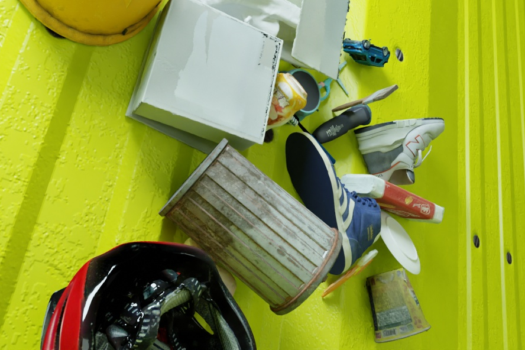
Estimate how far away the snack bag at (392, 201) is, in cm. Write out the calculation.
Opposite edges: (342, 176), (441, 221)
Real span parallel to the image plane ≈ 20.1 cm
Apparent span = √((441 − 342)² + (221 − 176)²) = 109 px
Focal length ≈ 540 px
Distance from the camera = focal length × real span ÷ apparent span = 540 × 20.1 ÷ 109 = 99.6 cm
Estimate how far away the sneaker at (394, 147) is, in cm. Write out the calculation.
Opposite edges: (354, 132), (442, 132)
Real span parallel to the image plane ≈ 17.3 cm
Apparent span = 442 − 354 = 88 px
Distance from the camera = focal length × real span ÷ apparent span = 540 × 17.3 ÷ 88 = 106.2 cm
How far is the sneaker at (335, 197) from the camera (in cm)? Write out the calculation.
Opposite edges: (294, 132), (351, 265)
Real span parallel to the image plane ≈ 23.6 cm
Apparent span = √((351 − 294)² + (265 − 132)²) = 145 px
Distance from the camera = focal length × real span ÷ apparent span = 540 × 23.6 ÷ 145 = 87.9 cm
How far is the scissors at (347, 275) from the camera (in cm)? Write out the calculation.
Opposite edges: (322, 297), (377, 250)
Real span parallel to the image plane ≈ 11.9 cm
Apparent span = √((377 − 322)² + (297 − 250)²) = 72 px
Distance from the camera = focal length × real span ÷ apparent span = 540 × 11.9 ÷ 72 = 89.2 cm
